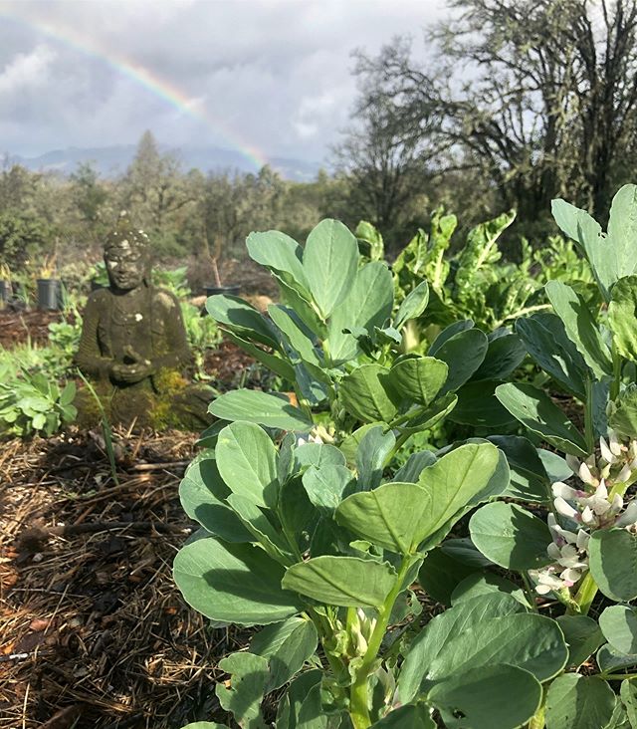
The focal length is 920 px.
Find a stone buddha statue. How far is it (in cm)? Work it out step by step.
Position in the image: (137, 341)
Endpoints: (119, 219), (161, 426)
Size in pixels = sqrt((161 - 119)**2 + (426 - 219)**2) = 211 px
Physical size ~ 49.0 cm
Distance from the camera = focal length * physical size / size in pixels = 920 * 49.0 / 211 = 213.6 cm
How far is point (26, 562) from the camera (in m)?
1.409
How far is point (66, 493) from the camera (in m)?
1.513
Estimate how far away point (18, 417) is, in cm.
176.0
